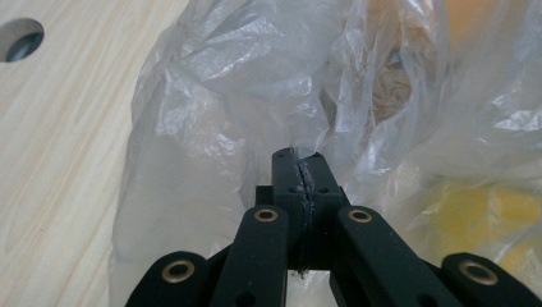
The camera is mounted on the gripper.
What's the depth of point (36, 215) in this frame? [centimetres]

20

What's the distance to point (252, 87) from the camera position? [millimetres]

153

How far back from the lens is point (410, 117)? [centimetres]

15

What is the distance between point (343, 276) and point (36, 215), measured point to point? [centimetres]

23

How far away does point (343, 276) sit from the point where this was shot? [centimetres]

7

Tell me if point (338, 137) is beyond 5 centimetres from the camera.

yes

